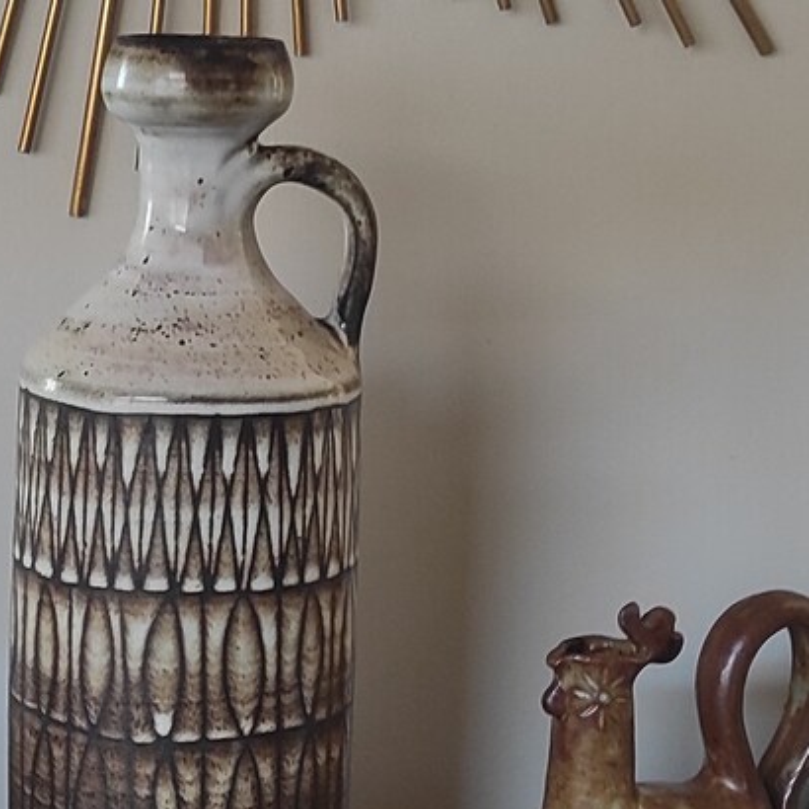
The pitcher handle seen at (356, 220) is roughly 1.7 inches across.
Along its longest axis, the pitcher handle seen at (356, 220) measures 3.1 inches.
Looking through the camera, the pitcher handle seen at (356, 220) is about 41.5 inches away.
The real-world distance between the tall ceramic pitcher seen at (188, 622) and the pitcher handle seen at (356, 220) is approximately 6.6 inches.
